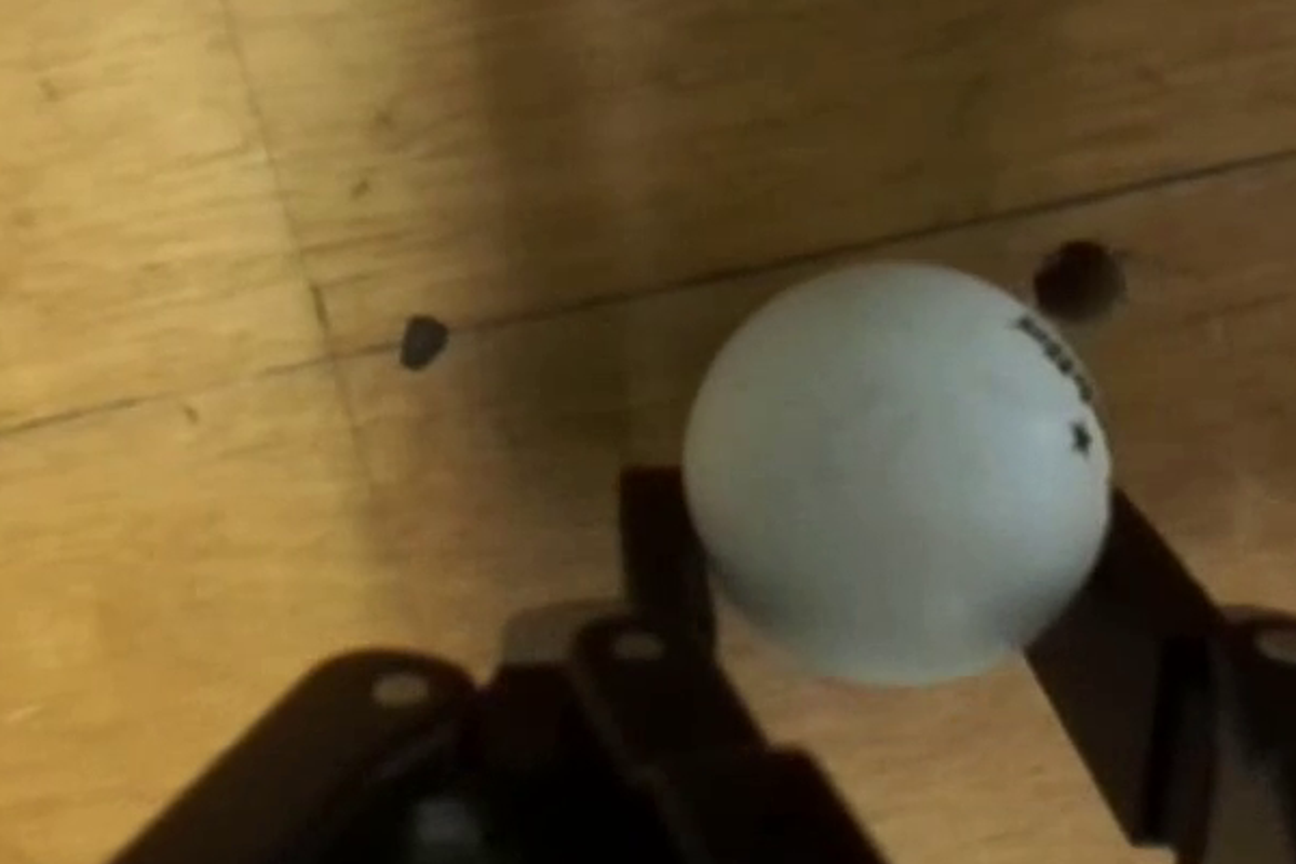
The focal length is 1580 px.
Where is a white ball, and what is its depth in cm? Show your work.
Pixel: (897, 469)
Edges: (839, 270), (955, 677)
Apparent size = √((955 - 839)² + (677 - 270)²) = 423 px
Actual size ≈ 4.0 cm
Depth = focal length × actual size / apparent size = 1580 × 4.0 / 423 = 14.9 cm
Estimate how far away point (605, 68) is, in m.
0.164
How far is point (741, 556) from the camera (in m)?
0.150
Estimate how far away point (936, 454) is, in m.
0.143
